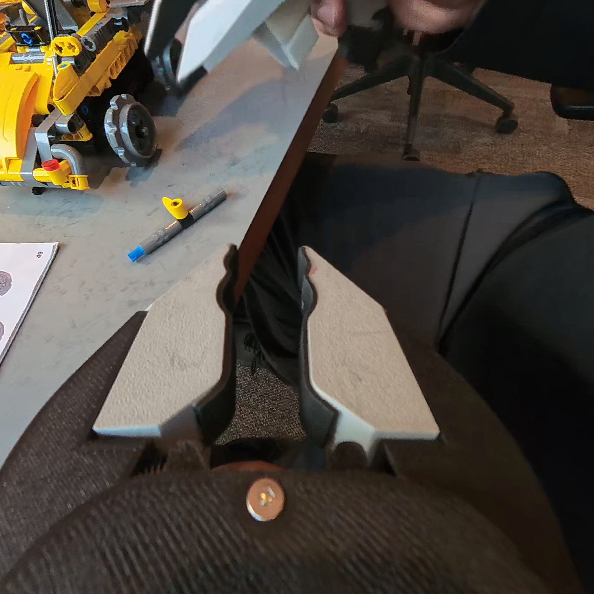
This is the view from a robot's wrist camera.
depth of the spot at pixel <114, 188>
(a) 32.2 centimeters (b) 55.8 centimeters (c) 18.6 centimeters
c
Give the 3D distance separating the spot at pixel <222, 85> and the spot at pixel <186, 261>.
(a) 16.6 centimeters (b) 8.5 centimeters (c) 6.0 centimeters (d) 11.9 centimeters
a
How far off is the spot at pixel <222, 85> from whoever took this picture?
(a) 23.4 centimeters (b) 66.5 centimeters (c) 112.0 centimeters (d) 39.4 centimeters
a
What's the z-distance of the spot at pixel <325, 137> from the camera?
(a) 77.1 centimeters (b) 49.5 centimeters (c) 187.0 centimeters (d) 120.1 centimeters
d
